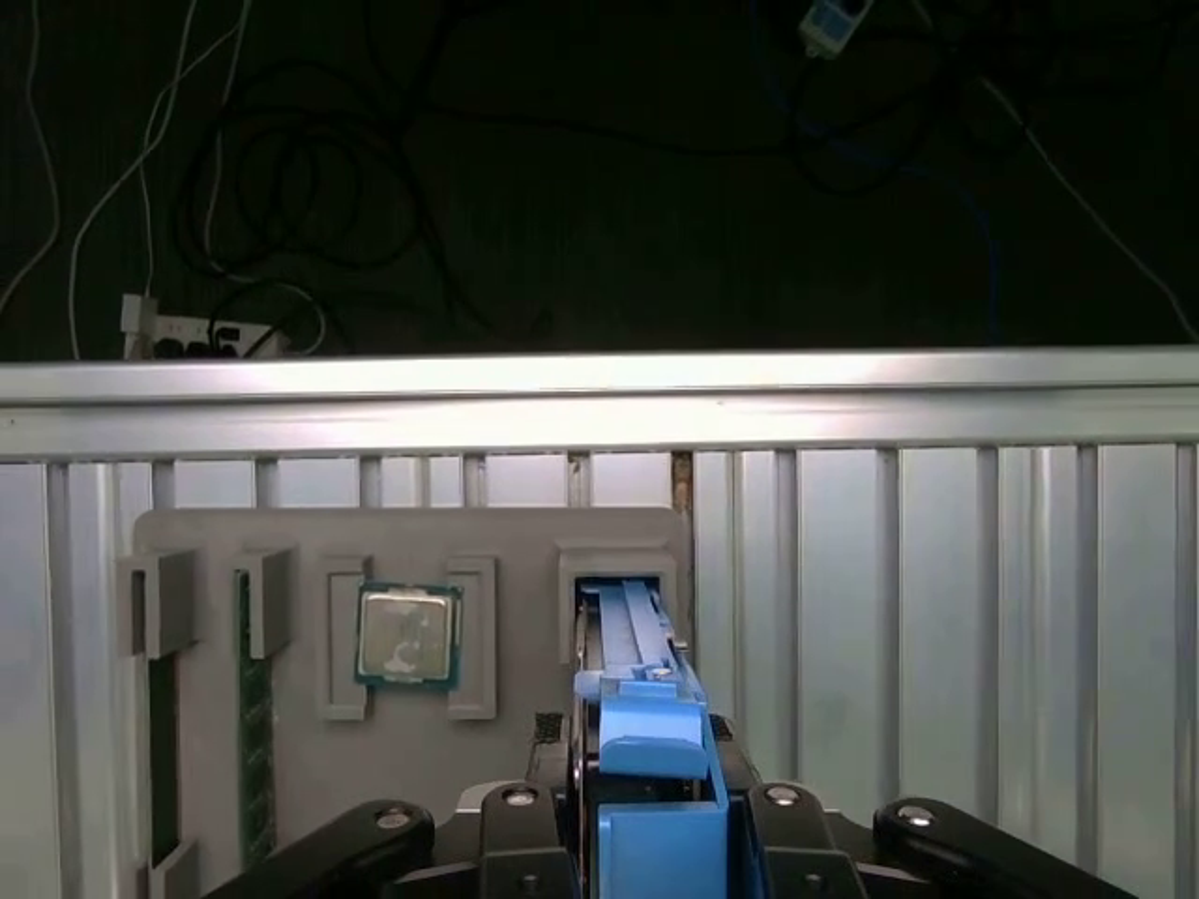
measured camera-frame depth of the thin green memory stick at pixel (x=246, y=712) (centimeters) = 25
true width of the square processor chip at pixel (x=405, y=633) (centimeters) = 4
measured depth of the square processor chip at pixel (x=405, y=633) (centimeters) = 26
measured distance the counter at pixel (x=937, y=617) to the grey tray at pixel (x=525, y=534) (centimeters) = 16
